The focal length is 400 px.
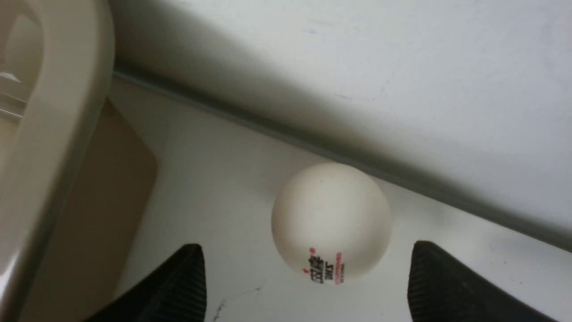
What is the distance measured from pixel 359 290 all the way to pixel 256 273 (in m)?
0.039

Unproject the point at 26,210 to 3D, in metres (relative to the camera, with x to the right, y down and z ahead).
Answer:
(-0.050, 0.008, 0.076)

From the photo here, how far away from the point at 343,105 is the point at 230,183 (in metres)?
0.072

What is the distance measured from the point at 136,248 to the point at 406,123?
120 millimetres

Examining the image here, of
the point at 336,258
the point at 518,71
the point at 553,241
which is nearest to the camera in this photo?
the point at 518,71

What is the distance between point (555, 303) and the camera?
135 mm

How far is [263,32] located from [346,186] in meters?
0.054

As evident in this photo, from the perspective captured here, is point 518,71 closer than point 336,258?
Yes

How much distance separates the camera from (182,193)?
168 mm

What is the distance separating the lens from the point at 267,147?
16.6 cm

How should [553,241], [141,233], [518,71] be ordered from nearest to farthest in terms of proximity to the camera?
[518,71] → [553,241] → [141,233]

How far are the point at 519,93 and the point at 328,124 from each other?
7.0 cm

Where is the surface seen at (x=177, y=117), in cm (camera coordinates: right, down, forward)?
(-5.1, -2.2, 17.6)

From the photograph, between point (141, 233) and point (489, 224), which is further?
point (141, 233)

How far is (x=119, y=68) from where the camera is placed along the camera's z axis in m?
0.178

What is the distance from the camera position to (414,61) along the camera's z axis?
73 millimetres

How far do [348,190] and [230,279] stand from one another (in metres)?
0.066

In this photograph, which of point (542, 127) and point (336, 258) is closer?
point (542, 127)

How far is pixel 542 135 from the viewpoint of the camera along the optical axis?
8.2 centimetres

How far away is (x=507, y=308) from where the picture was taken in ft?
0.264

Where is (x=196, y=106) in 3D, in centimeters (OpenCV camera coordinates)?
(-4.2, -2.7, 17.6)

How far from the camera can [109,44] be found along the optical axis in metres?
0.084

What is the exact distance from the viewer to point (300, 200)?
0.120m
